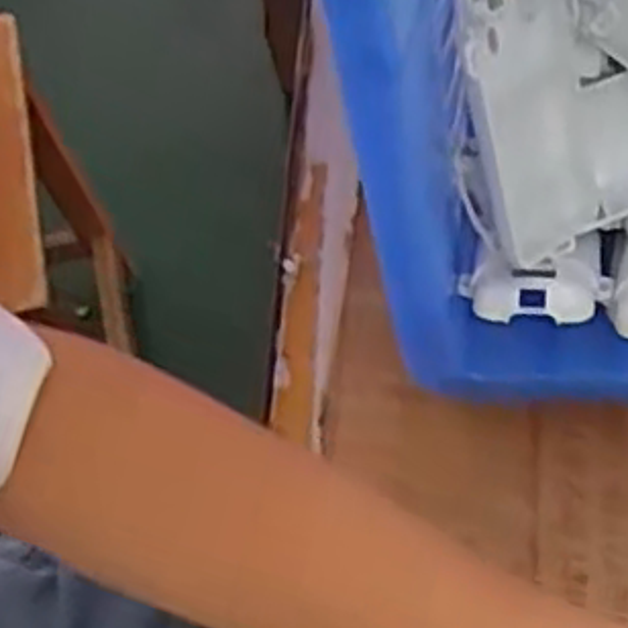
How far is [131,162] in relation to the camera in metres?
1.658

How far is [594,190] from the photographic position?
416 millimetres

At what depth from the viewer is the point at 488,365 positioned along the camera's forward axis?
440 millimetres

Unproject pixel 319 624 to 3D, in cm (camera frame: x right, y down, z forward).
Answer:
(0.2, 9.6, 38.1)

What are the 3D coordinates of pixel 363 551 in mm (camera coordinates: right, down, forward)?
(16, 73, 379)

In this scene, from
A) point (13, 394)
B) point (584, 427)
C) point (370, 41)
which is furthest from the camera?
point (584, 427)

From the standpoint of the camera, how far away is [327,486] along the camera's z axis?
1.296 ft

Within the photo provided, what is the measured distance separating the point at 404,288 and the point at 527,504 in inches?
4.47

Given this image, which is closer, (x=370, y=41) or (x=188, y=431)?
(x=370, y=41)

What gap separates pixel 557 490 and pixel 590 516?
0.017 metres

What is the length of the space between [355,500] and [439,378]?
0.074 metres

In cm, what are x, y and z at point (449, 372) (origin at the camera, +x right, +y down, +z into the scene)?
(4.9, 2.1, 44.3)

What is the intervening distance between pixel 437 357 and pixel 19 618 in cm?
27.5

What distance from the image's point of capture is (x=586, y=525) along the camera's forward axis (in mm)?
447

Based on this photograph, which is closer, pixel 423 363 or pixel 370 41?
pixel 370 41

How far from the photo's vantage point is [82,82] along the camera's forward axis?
1.675m

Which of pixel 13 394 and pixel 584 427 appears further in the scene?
pixel 584 427

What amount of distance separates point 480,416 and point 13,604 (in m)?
0.263

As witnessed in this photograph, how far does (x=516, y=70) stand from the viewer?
0.398 meters

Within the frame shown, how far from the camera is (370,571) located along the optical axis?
0.375 metres

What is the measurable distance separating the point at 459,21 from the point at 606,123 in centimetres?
8.0

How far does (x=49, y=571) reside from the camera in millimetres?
618

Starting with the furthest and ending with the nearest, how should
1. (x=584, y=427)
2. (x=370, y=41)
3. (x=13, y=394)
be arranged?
(x=584, y=427), (x=13, y=394), (x=370, y=41)
